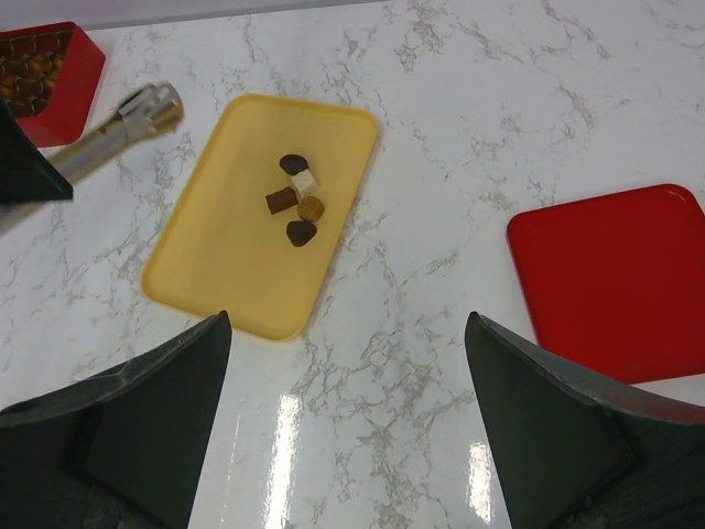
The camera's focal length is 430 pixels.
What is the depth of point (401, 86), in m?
0.557
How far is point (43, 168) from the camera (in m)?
0.324
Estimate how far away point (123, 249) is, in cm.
54.7
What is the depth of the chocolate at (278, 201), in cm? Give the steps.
Physical size ≈ 3.5 cm
Edges: (268, 206), (295, 194)
Apparent size = sqrt((295 - 268)^2 + (206 - 194)^2) = 30 px
Depth = focal length * physical size / apparent size = 430 * 3.5 / 30 = 50.2 cm
